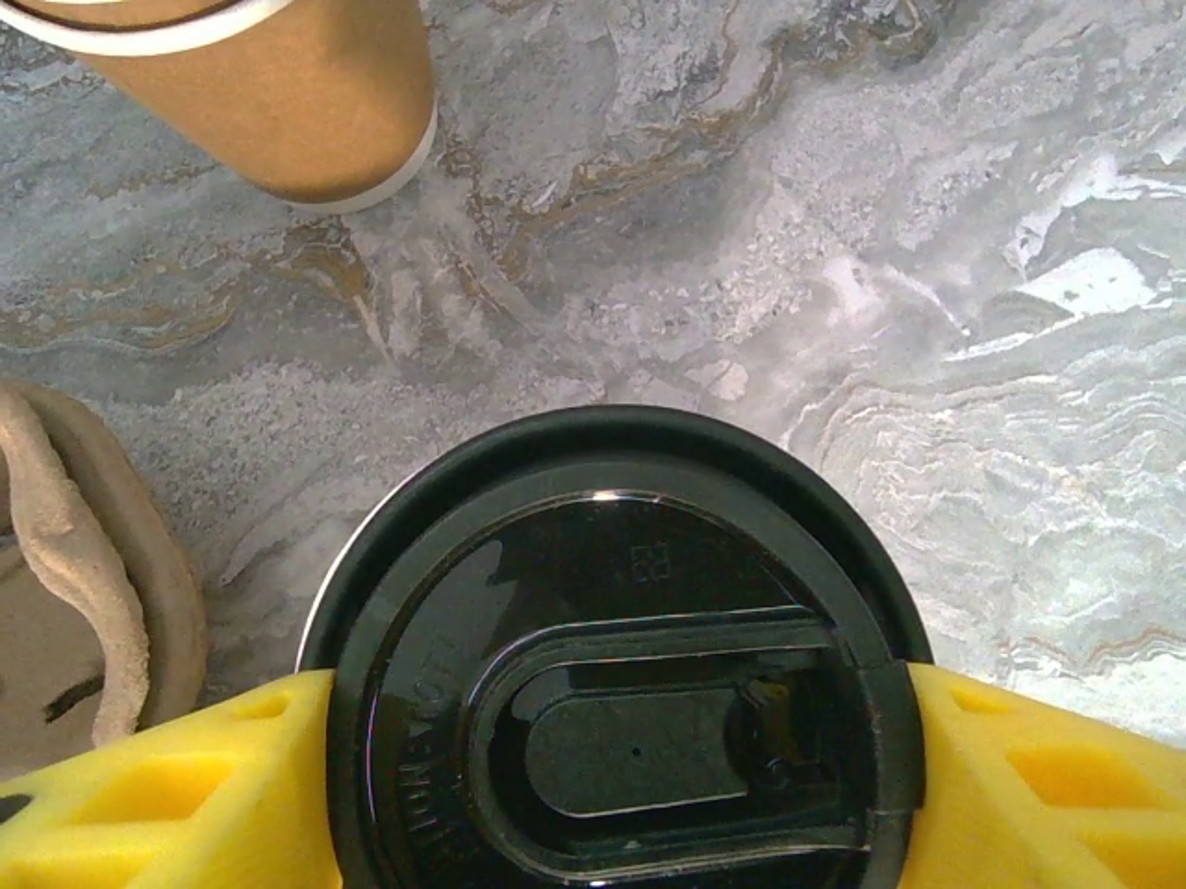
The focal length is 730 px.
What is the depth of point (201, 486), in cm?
20.7
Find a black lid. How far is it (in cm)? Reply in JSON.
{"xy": [616, 638], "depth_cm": 8.7}
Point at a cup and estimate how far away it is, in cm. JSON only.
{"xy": [306, 93], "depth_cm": 15.5}
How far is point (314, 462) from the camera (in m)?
0.207
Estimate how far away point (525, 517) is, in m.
0.089
